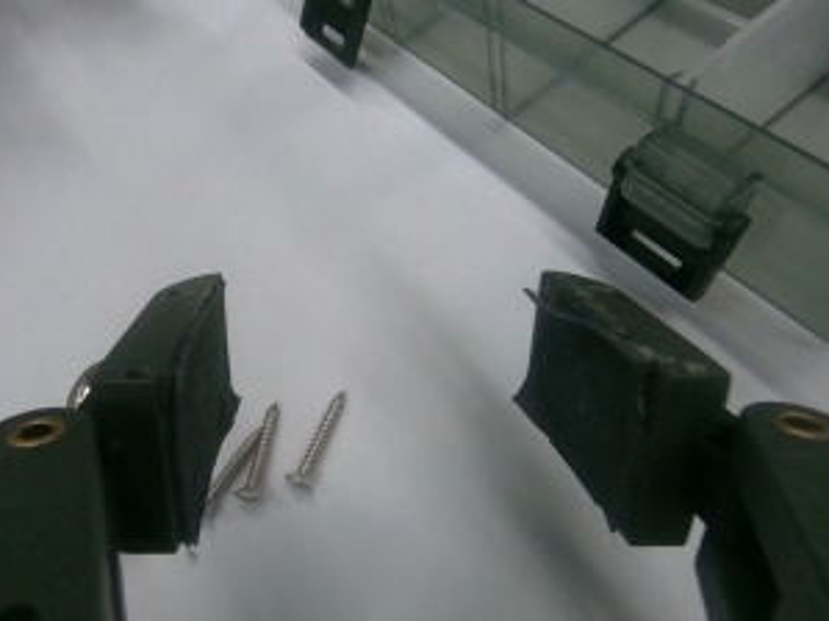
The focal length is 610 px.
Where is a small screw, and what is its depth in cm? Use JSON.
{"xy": [300, 478], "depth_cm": 13.4}
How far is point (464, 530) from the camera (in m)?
0.122
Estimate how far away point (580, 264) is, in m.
0.141
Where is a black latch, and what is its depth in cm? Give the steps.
Location: (675, 220)
Edge pixels: (614, 171), (736, 243)
Span in the image = √((736 − 614)² + (243 − 171)²) = 142 px
Actual span ≈ 2.6 cm
Distance = focal length × actual span / span in the image = 610 × 2.6 / 142 = 11.2 cm
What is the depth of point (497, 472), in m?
0.125
